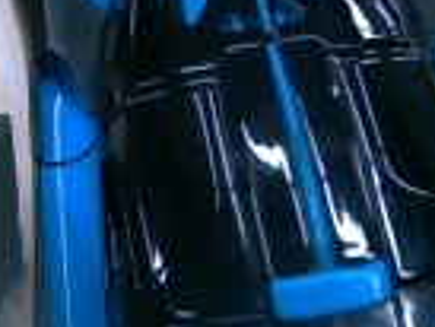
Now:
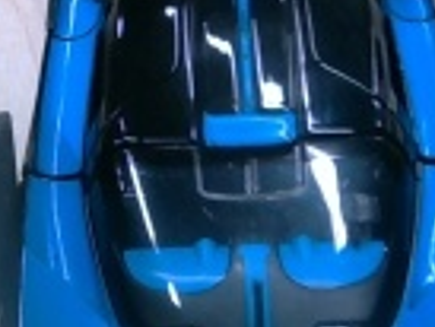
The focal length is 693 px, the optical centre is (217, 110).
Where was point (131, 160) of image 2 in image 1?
moved
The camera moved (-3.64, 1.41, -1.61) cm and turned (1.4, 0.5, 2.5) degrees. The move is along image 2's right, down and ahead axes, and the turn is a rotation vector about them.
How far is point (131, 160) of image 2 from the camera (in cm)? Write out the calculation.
In image 1: it moved, so can't triangulate
Depth ≈ 8.4 cm
